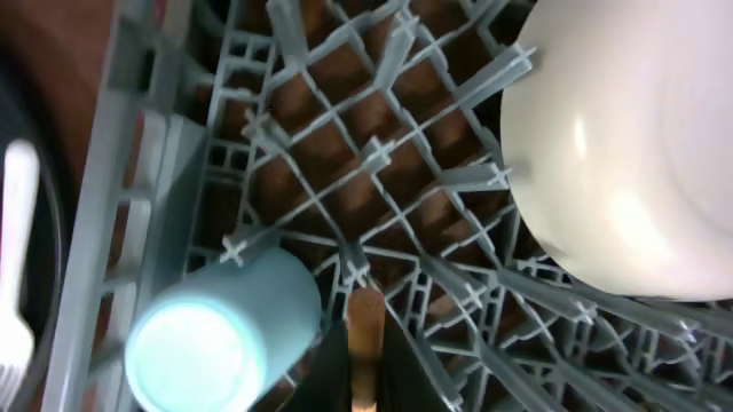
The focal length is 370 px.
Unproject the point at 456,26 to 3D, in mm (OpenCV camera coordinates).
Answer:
(59, -113, 235)

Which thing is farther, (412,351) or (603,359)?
(603,359)

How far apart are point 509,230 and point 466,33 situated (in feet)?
0.418

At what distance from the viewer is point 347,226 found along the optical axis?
22.6cm

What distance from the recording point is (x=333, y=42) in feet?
0.737

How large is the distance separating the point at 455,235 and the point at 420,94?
3.56 inches

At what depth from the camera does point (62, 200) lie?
230 millimetres

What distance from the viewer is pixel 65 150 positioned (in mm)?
234

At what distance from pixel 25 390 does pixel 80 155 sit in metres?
0.146

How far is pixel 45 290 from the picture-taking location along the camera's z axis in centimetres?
22.7

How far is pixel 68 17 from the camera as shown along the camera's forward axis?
23.3cm

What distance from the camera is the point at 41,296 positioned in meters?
0.227

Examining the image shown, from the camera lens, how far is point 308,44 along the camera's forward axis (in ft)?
0.751

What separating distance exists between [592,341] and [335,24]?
26.4cm

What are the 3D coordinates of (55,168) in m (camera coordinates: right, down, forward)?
(-0.194, -0.023, 0.232)

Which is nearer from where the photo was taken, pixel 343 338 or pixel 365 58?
pixel 343 338

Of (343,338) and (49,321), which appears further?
(49,321)

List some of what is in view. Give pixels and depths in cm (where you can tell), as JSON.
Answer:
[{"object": "cream plate", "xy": [620, 149]}, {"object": "blue cup", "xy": [223, 342], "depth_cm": 11.5}]
